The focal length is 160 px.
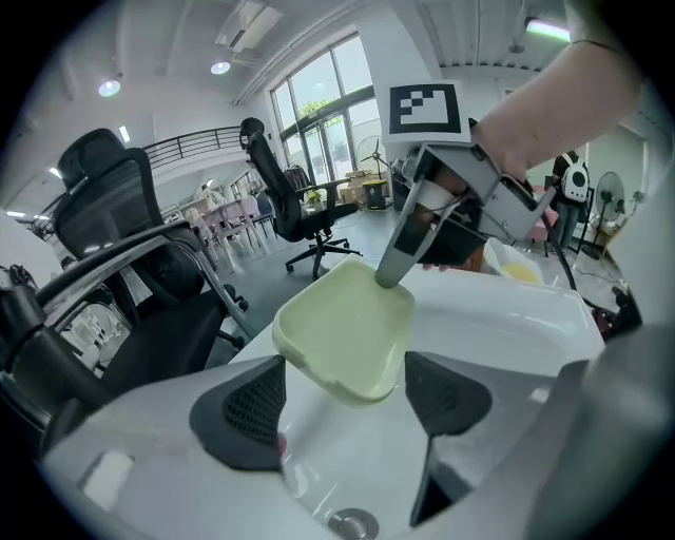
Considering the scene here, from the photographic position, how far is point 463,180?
86mm

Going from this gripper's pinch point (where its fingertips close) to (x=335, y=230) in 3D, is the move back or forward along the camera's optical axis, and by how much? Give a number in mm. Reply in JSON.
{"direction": "forward", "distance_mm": 2014}

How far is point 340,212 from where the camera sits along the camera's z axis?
3.352 ft

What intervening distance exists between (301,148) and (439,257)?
5.35 m

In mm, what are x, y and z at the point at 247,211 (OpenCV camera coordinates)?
(-1093, -731, 1593)

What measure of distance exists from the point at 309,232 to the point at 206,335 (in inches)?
35.96

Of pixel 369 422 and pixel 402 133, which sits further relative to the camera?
pixel 369 422

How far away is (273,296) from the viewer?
3.524 ft

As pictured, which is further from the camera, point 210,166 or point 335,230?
point 210,166

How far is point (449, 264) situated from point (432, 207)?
75 millimetres

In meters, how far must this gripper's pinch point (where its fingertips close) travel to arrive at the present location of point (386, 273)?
0.07

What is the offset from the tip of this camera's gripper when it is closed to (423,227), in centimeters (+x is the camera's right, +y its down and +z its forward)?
(5.5, -9.1, 0.4)

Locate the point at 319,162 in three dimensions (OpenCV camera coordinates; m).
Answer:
(-0.660, -3.130, 3.869)

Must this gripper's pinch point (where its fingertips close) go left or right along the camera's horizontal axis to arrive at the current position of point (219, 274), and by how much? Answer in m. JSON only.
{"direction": "left", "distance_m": 1.508}

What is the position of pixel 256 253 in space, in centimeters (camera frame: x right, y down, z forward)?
(-116.4, -29.0, 199.1)

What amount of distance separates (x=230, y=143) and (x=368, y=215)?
5247mm

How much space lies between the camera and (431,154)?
0.09m

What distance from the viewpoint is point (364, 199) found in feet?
9.64

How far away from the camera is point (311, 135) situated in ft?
11.35

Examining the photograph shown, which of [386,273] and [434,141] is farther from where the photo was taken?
[386,273]

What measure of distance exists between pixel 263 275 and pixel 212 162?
5.00 m

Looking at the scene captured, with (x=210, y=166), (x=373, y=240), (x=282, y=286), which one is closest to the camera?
(x=282, y=286)

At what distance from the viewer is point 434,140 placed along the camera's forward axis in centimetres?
7.9

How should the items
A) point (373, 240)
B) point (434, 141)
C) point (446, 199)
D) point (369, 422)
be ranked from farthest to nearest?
point (373, 240)
point (369, 422)
point (446, 199)
point (434, 141)

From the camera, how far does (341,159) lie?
3520mm

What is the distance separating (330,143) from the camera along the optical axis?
3.39 meters

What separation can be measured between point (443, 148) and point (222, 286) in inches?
17.93
